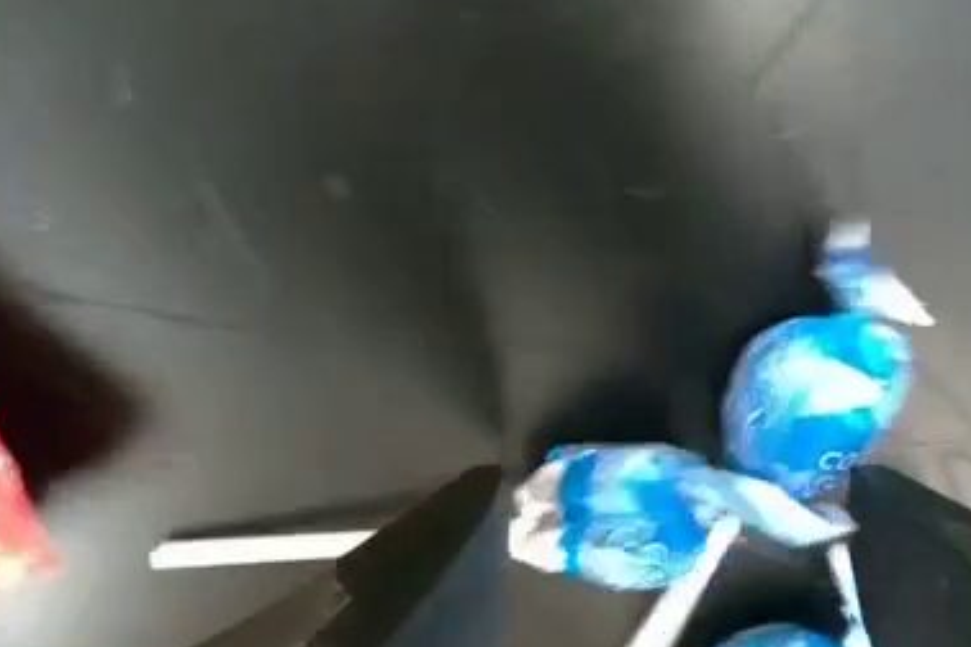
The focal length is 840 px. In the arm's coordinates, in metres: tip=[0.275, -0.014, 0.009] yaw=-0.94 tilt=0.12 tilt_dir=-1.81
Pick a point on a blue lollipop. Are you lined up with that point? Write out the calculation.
Blue lollipop: pixel (635, 512)
Spot straight below the gripper: (676, 504)
Gap right in the image ≈ -0.006 m
Gap up in the image ≈ 0.003 m
Image right, in the arm's axes = (cos(yaw), sin(yaw)) = (cos(-0.94), sin(-0.94)) = (0.590, -0.808)
Image up, in the arm's axes = (-sin(yaw), cos(yaw)) = (0.808, 0.590)
Move = gap right × image right + gap up × image up = -0.006 × (0.590, -0.808) + 0.003 × (0.808, 0.590) = (-0.001, 0.007) m
Target = tip + move = (0.275, -0.014) + (-0.001, 0.007) = (0.274, -0.007) m
Distance to move = √((-0.001)² + 0.007²) = 0.007 m
Lined up (within 0.02 m)? 0.007 < 0.02, so yes
